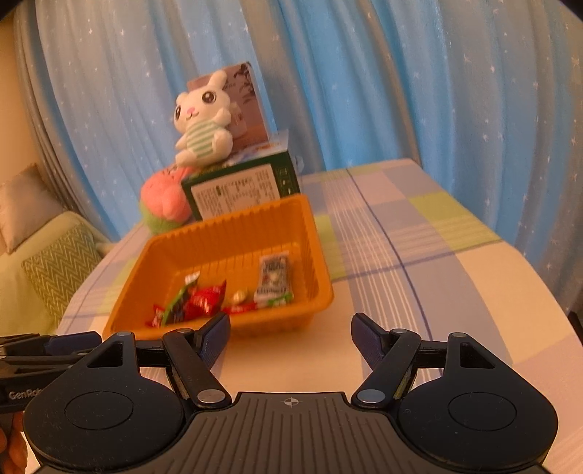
1. If I'm looking through this camera, how far away is the spot at pixel 168,237? Answer in a sentence.
The spot at pixel 168,237 has a depth from the camera of 41.0 cm.
2. How far off is the spot at pixel 231,51 from whoever took this picture? Answer in a sentence.
The spot at pixel 231,51 is at a depth of 62.0 cm.
3. What depth would a depth sensor at the camera report for the spot at pixel 439,158? Answer in a sentence.
The depth at the spot at pixel 439,158 is 65.7 cm.
4. Estimate depth: the spot at pixel 319,79. Answer in a sentence.
The z-distance from the camera to the spot at pixel 319,79 is 61.7 cm.
